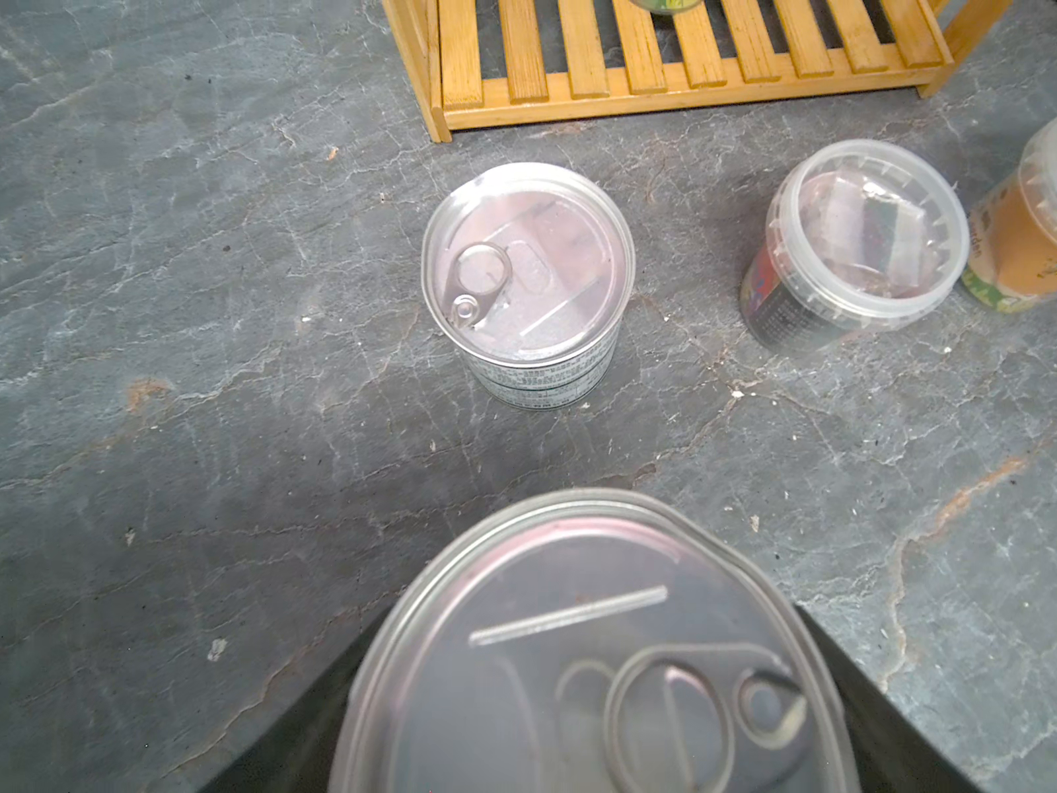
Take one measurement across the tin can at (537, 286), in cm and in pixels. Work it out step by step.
Physical size ≈ 7.3 cm
Endpoints: (422, 252), (623, 312)
Size in the image = √((623 - 422)² + (312 - 252)²) = 210 px
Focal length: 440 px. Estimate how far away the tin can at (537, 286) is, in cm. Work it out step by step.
Distance = focal length · physical size / size in the image = 440 · 7.3 / 210 = 15.3 cm
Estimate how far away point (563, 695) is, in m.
0.071
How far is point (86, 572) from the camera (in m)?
0.180
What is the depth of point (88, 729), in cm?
16.6
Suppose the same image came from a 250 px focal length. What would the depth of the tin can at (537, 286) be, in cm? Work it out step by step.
Distance = focal length · physical size / size in the image = 250 · 7.3 / 210 = 8.7 cm
